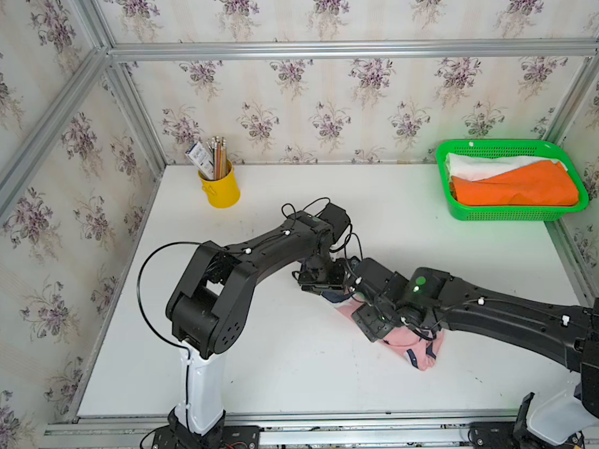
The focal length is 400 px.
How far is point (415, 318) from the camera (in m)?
0.56
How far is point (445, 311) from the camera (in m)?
0.53
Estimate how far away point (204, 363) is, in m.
0.54
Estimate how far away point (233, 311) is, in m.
0.51
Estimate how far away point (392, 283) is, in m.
0.63
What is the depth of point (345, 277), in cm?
83.6
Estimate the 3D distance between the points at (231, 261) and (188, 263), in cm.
5.7
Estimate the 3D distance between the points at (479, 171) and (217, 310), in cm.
85.1
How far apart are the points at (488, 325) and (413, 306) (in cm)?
10.6
